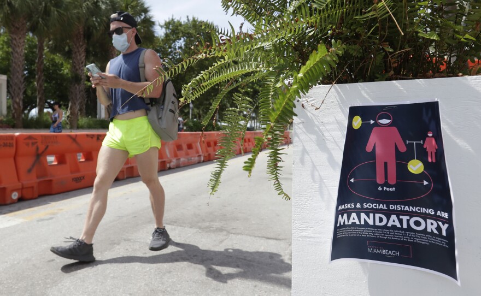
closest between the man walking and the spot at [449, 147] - The spot at [449, 147]
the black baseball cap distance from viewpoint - 3.2 m
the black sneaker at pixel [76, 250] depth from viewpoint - 3.0 m
